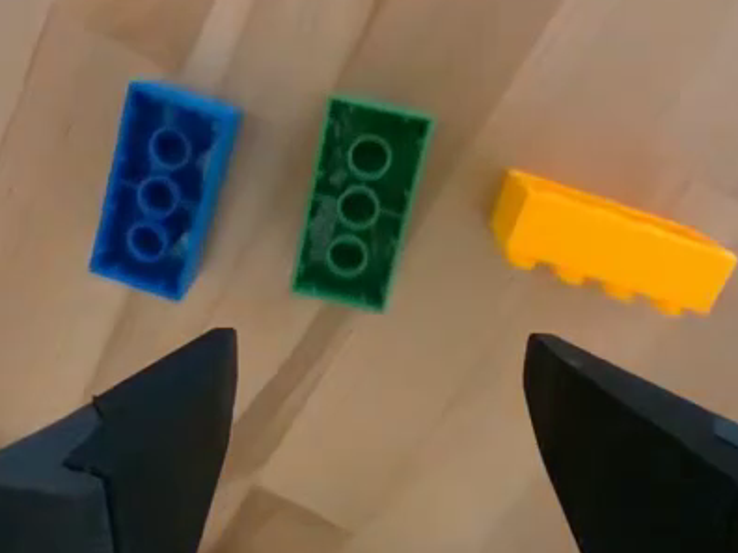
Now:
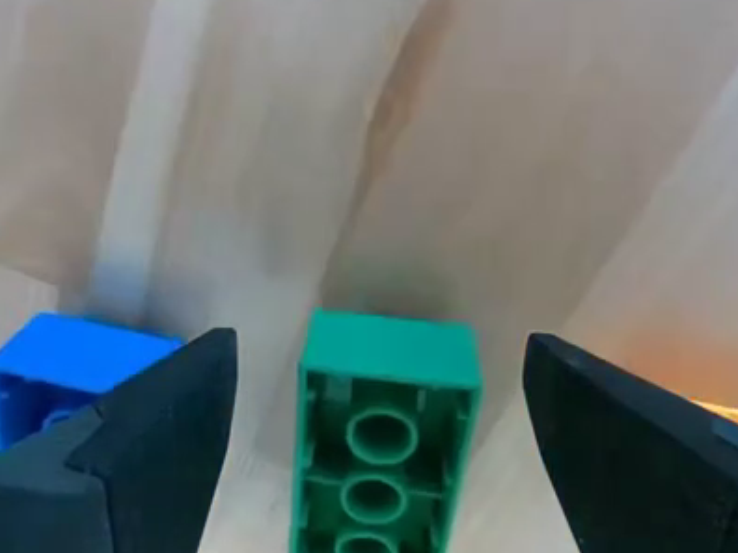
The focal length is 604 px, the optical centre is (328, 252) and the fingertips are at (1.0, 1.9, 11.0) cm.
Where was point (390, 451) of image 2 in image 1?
[372, 171]
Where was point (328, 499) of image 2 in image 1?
[328, 216]
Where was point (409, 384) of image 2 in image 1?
[390, 114]
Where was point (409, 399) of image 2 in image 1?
[389, 128]
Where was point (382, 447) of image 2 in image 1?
[367, 169]
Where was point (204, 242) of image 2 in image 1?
[267, 44]
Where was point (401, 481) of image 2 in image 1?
[378, 196]
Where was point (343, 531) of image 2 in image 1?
[335, 237]
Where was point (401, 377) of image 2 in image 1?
[387, 108]
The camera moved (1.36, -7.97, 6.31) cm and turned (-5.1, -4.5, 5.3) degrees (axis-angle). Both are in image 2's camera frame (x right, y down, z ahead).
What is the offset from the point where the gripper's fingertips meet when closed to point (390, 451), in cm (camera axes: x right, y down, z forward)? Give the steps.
In image 1: (372, 171)
Lens distortion: small
Without the rotation = (372, 171) rotated by (5.1, 4.5, -5.3) degrees = (411, 109)
Parallax in y = 109 − 451 = -342 px
Pixels from centre = 109 − 252 = -143 px
Depth = (focal length × move down − pixels from centre × move ahead) / parallax = (604 × (-7.97) − (-143) × 6.31) / (-342) = (-4813.88 − (-902.33)) / (-342) = -3911.55 / (-342) = 11.4 cm
Right of the camera = (x − centre x) × depth / focal length = (390 − 328) × 11.4 / 604 = 1.2 cm
Down from the camera = (y − centre y) × depth / focal length = (451 − 252) × 11.4 / 604 = 3.8 cm
Offset = (right, down, depth) − fingertips = (1.2, 3.8, 11.4) − (1.0, 1.9, 11.0) = (0.2, 1.9, 0.4) cm
Between the fingers? no
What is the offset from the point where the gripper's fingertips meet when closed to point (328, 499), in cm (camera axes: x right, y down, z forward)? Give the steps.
In image 1: (328, 216)
Lens distortion: small
Without the rotation = (328, 216) rotated by (5.1, 4.5, -5.3) degrees = (370, 159)
Parallax in y = 159 − 499 = -340 px
Pixels from centre = 159 − 252 = -93 px
Depth = (focal length × move down − pixels from centre × move ahead) / parallax = (604 × (-7.97) − (-93) × 6.31) / (-340) = (-4813.88 − (-586.83)) / (-340) = -4227.05 / (-340) = 12.4 cm
Right of the camera = (x − centre x) × depth / focal length = (328 − 328) × 12.4 / 604 = 0.0 cm
Down from the camera = (y − centre y) × depth / focal length = (499 − 252) × 12.4 / 604 = 5.1 cm
Offset = (right, down, depth) − fingertips = (0.0, 5.1, 12.4) − (1.0, 1.9, 11.0) = (-1.0, 3.2, 1.4) cm
Between the fingers? no
